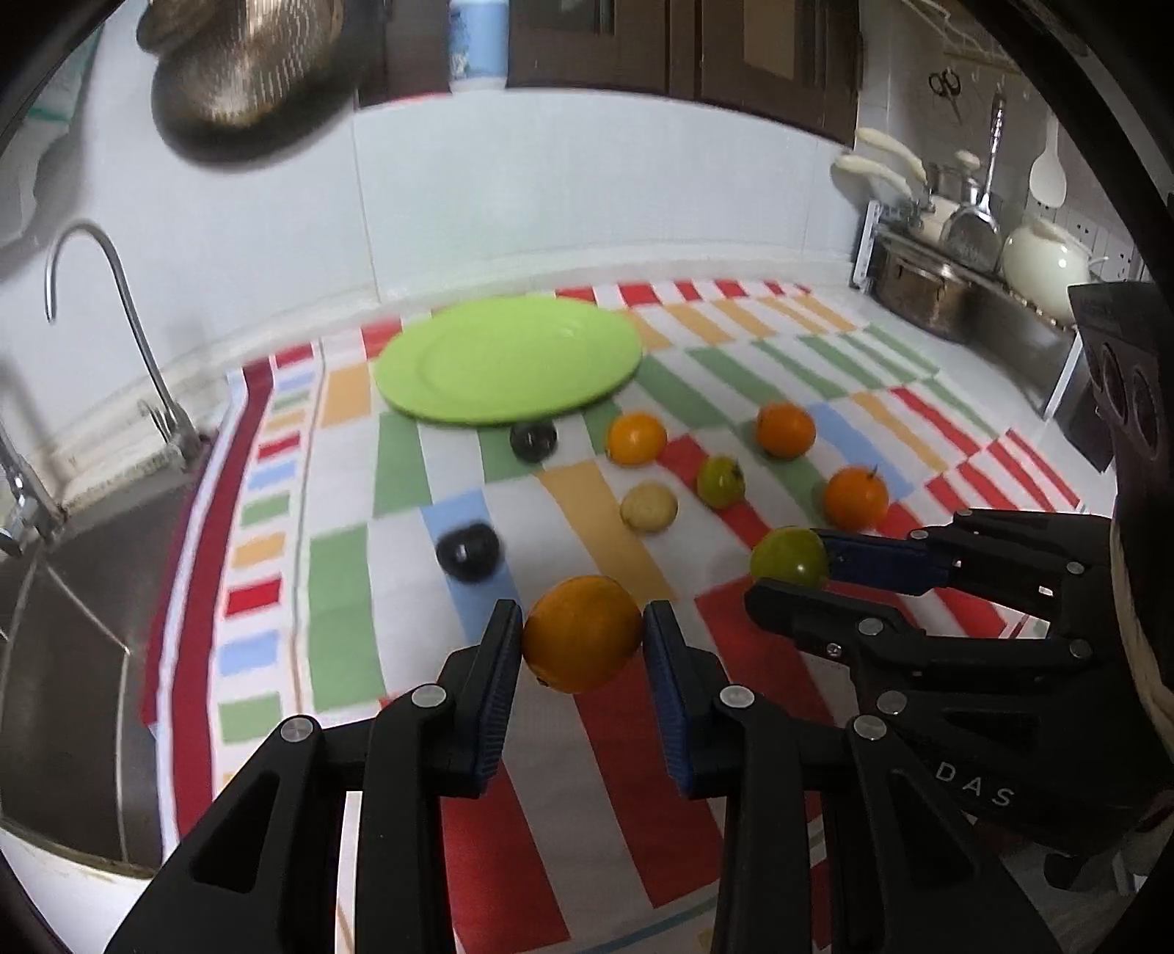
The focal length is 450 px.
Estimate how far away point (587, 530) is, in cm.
23.4
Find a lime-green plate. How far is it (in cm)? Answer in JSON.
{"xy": [495, 359], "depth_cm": 36.2}
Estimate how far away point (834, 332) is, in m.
0.447
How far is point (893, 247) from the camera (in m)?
0.484
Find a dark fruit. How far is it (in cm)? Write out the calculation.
Location: (470, 551)
Opposite edges: (439, 565), (500, 543)
Span in the image = √((500 - 439)² + (565 - 543)²) = 65 px
Real span ≈ 3.0 cm
Depth = focal length × real span / span in the image = 450 × 3.0 / 65 = 20.8 cm
